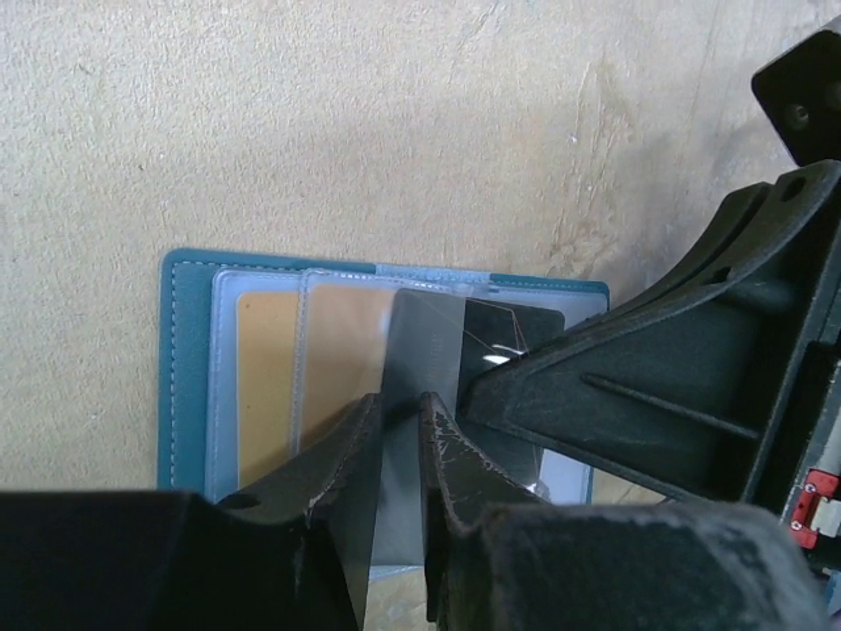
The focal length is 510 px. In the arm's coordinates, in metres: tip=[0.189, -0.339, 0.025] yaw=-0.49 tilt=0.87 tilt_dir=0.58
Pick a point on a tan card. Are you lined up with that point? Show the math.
Tan card: at (267, 316)
Where the gripper would land if it went straight down: (385, 399)
Error right in the image ~ -0.033 m
Error up in the image ~ 0.026 m
Image right, in the arm's axes = (cos(yaw), sin(yaw)) = (cos(-0.49), sin(-0.49)) = (0.882, -0.471)
Image up, in the arm's axes = (-sin(yaw), cos(yaw)) = (0.471, 0.882)
Move = error right * image right + error up * image up = -0.033 * (0.882, -0.471) + 0.026 * (0.471, 0.882) = (-0.017, 0.038) m
New position = tip + move = (0.189, -0.339) + (-0.017, 0.038) = (0.172, -0.301) m
Distance to move = sqrt((-0.017)**2 + 0.038**2) = 0.042 m
Lined up (within 0.02 m)? 0.042 >= 0.02, so no
